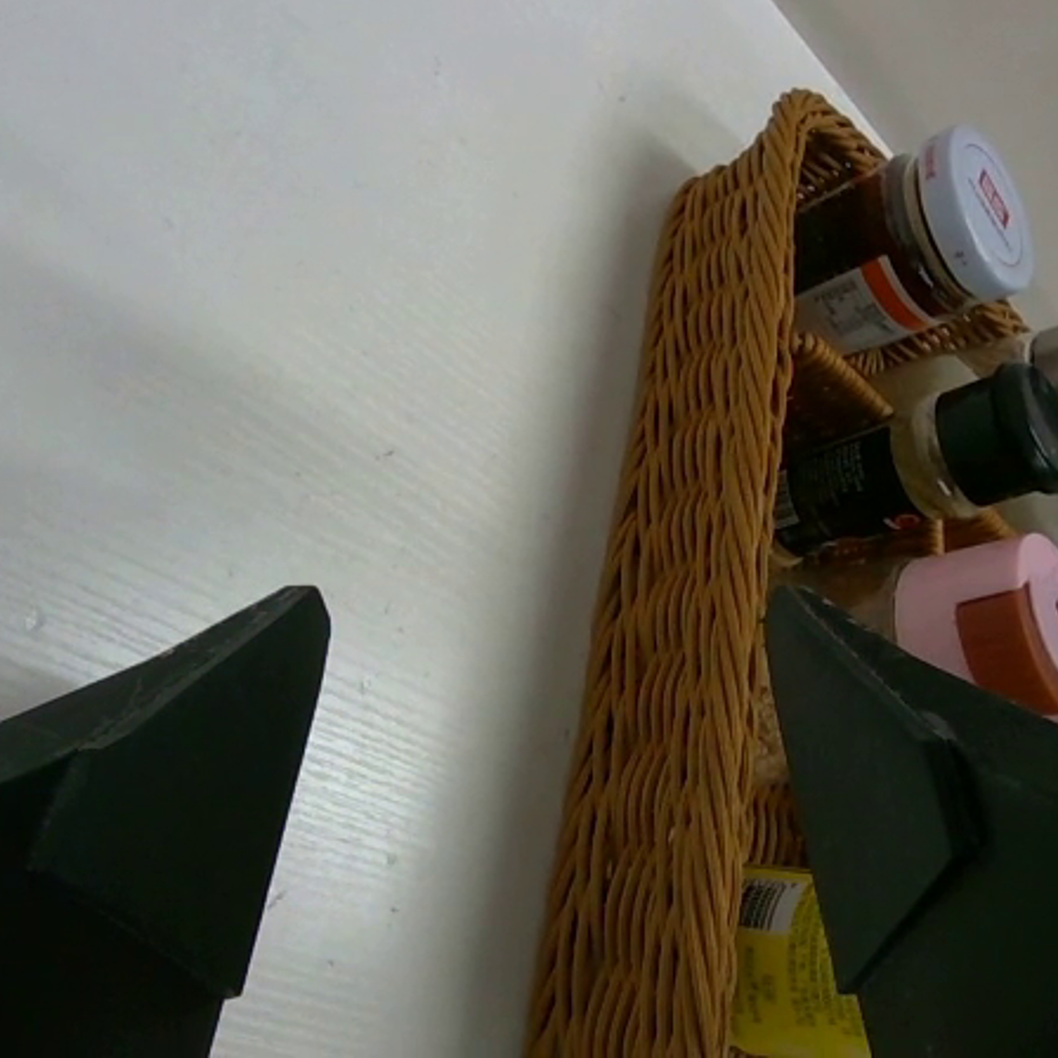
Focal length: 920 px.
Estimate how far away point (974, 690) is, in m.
0.097
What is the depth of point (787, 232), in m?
0.295
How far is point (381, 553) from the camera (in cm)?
23.5
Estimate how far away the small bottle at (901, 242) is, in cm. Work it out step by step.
Real span ≈ 5.7 cm
Opposite edges: (873, 172), (934, 323)
Span in the image = √((934 − 873)² + (323 − 172)²) = 163 px
Depth = focal length × real span / span in the image = 920 × 5.7 / 163 = 32.2 cm
